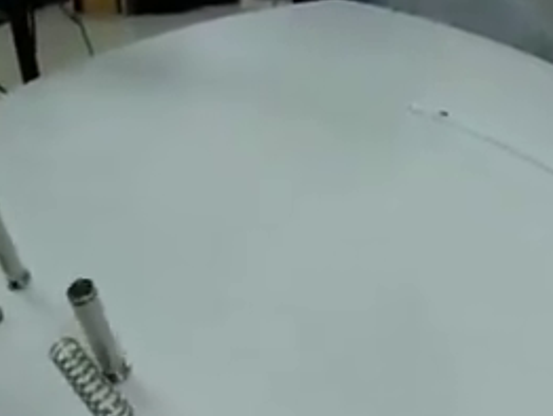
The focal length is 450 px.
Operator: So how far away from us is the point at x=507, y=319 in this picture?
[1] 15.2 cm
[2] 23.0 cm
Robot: 2
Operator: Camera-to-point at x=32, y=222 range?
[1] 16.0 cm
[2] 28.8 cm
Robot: 2
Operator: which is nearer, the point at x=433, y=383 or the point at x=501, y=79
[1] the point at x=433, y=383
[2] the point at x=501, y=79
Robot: 1
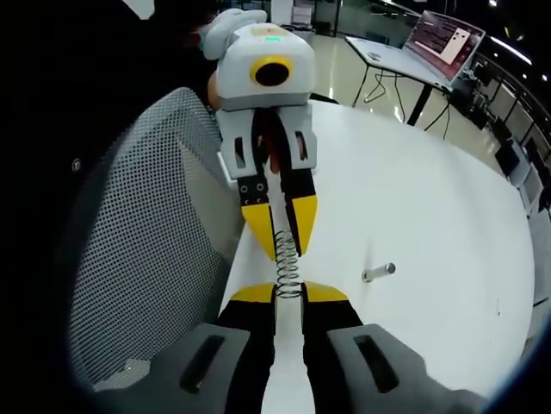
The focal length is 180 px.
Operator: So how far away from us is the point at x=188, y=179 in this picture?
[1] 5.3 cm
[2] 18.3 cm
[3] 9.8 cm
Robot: 2
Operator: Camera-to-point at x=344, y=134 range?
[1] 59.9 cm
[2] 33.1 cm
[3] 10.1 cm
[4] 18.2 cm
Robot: 2
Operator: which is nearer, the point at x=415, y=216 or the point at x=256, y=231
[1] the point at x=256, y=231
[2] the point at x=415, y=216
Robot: 1
